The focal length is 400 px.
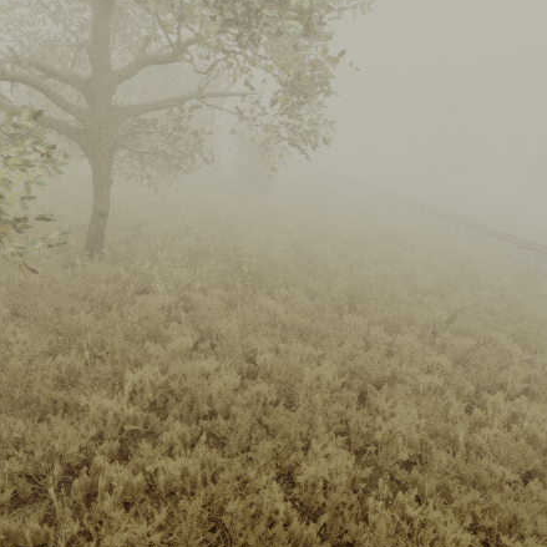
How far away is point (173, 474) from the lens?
426 centimetres

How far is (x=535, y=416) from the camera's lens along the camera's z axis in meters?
6.22

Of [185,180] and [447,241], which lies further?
[185,180]

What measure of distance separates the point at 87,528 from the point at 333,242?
1271cm

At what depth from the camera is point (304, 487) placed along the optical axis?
4.44 m

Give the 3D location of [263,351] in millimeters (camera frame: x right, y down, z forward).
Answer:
(-143, 1340, 6882)

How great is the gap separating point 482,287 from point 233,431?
10133mm

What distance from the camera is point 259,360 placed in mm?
6479

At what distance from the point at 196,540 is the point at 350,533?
1562 millimetres

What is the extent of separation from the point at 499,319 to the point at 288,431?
7473mm

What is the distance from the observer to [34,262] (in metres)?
8.87

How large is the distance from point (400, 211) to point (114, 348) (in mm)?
23034

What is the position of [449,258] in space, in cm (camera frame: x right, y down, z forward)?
(703, -60, 1543)

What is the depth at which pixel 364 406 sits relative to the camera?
6.30 meters

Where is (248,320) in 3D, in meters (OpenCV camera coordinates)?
(-0.42, 0.86, 7.32)

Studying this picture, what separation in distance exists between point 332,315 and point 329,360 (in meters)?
2.26

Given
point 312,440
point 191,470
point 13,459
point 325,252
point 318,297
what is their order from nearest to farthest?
point 13,459 → point 191,470 → point 312,440 → point 318,297 → point 325,252

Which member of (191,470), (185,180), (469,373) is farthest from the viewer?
(185,180)

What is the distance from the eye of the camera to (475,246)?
19491 millimetres

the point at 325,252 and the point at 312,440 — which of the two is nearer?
the point at 312,440

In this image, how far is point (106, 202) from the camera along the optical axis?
356 inches

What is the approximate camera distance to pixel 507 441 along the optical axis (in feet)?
17.5
